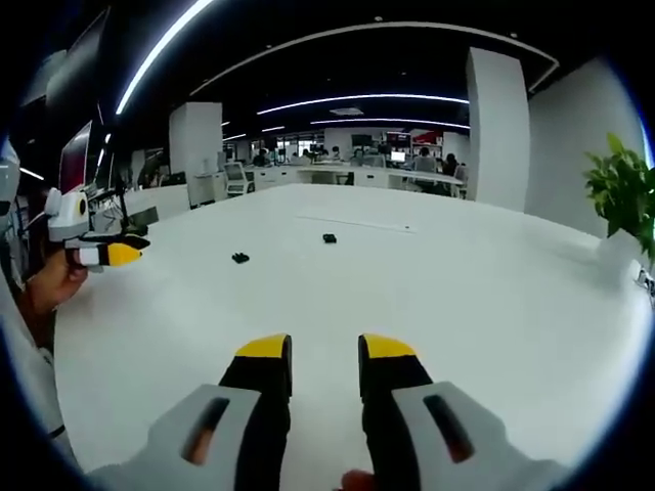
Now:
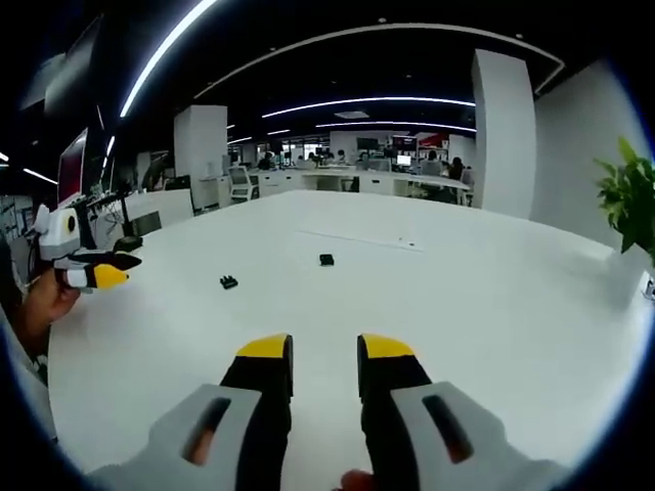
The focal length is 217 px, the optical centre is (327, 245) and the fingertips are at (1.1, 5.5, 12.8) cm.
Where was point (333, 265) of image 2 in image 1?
[335, 244]
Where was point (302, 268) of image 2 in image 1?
[304, 251]
